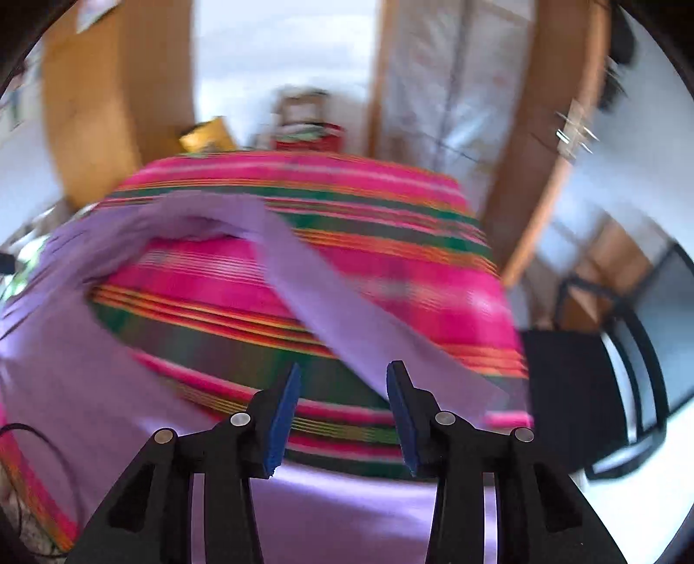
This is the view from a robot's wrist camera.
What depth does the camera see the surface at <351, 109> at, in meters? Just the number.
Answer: 1.061
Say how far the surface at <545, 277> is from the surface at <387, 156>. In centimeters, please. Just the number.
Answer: 114.8
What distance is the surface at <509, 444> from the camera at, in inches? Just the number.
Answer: 2.5
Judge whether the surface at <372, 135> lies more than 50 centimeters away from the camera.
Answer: yes
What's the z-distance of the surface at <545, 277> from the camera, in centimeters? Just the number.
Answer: 108.2
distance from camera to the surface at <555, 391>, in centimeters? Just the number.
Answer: 48.0
